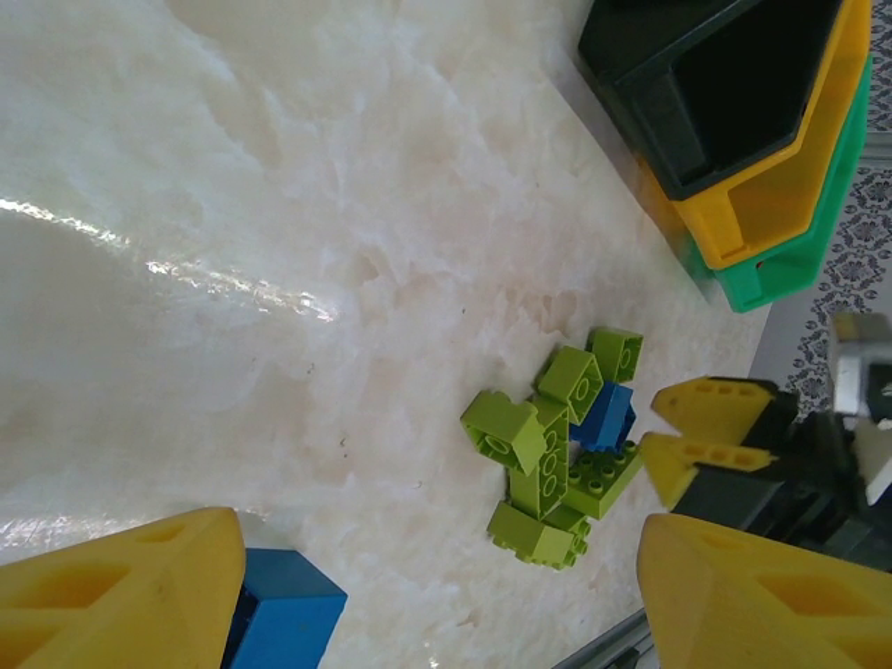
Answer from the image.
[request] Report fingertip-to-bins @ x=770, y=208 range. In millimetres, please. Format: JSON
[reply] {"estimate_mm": 410}
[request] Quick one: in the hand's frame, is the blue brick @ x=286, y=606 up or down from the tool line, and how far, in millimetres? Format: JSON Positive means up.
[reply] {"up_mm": -77}
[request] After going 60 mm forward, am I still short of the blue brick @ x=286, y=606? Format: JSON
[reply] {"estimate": false}
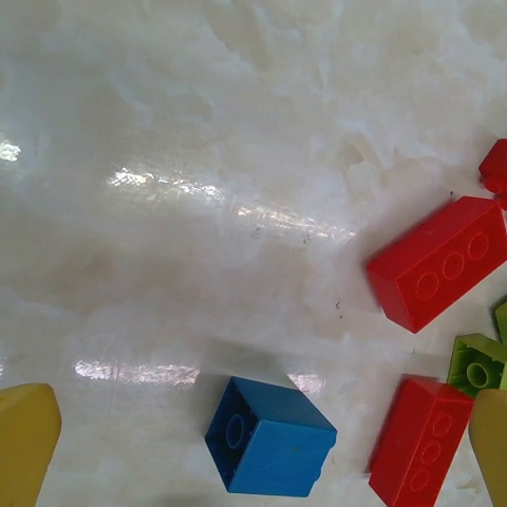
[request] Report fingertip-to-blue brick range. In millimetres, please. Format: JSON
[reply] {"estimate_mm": 70}
